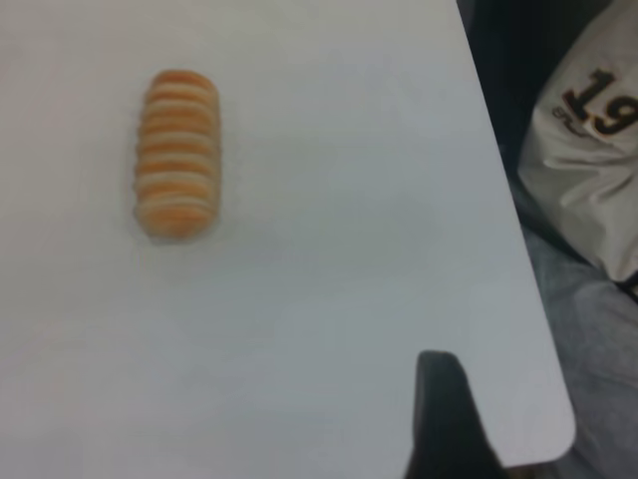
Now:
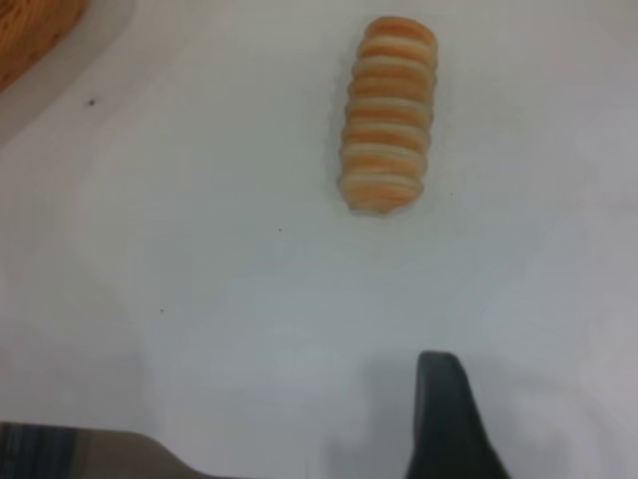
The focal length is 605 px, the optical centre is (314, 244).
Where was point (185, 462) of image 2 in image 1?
out of view
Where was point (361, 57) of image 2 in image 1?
[147, 103]
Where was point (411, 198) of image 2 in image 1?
[205, 217]
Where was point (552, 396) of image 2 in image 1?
[361, 386]
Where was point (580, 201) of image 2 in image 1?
[360, 213]
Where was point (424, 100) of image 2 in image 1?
[209, 134]
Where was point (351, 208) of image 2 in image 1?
[150, 235]
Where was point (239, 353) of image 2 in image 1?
[40, 395]
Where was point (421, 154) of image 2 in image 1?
[211, 179]
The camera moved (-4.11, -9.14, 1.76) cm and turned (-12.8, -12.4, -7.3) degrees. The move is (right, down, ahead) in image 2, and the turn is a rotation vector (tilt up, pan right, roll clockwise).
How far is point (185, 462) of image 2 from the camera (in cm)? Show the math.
Same point in image 1: out of view, so can't triangulate
Estimated depth ≈ 41.8 cm
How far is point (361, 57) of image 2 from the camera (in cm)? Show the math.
Same point in image 1: (147, 103)
Lens distortion: small
Without the rotation = (147, 103) rotated by (12.8, 12.4, 7.3) degrees = (303, -56)
Parallax in y = -56 - 57 = -113 px
Pixels from centre = -56 - 244 = -300 px
Depth = (focal length · move down - pixels from centre · move ahead) / parallax = (605 · (-9.14) - (-300) · 1.76) / (-113) = (-5529.7 - (-528)) / (-113) = -5001.7 / (-113) = 44.3 cm
